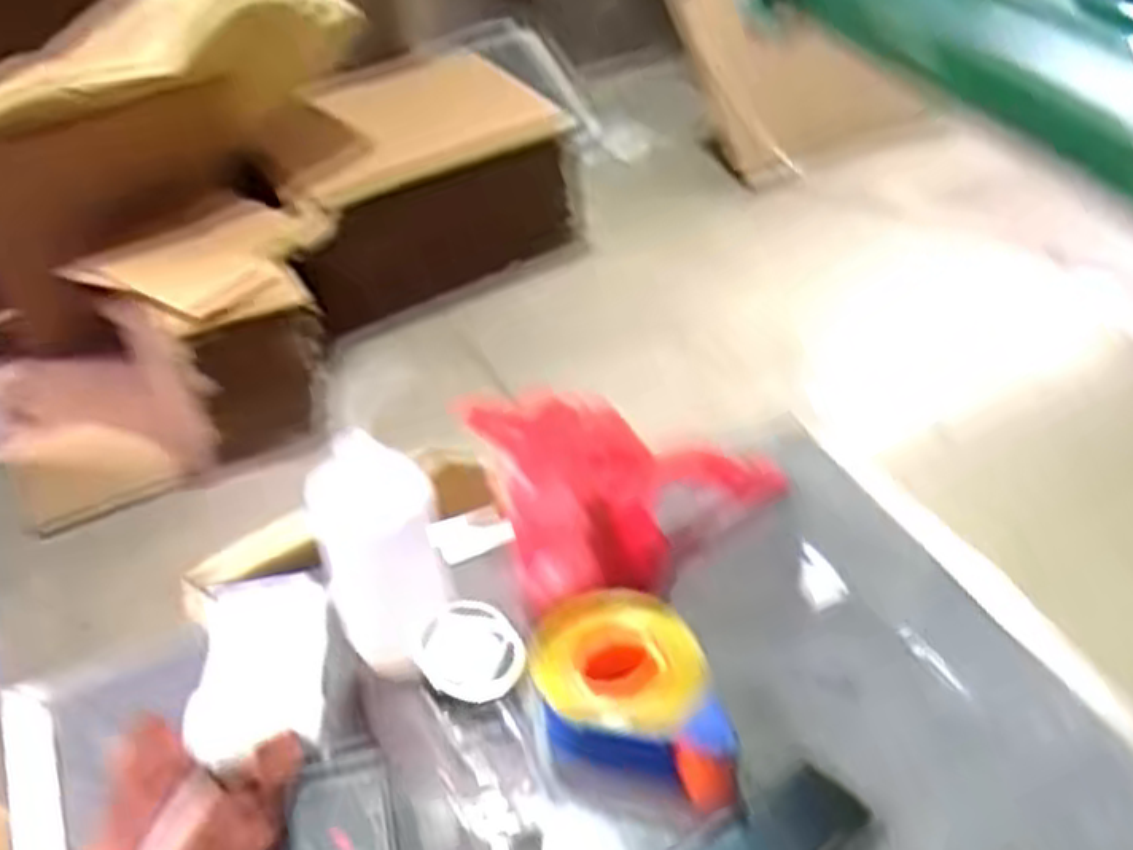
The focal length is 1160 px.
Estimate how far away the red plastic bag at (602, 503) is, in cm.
104.5
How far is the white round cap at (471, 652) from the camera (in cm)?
78.2
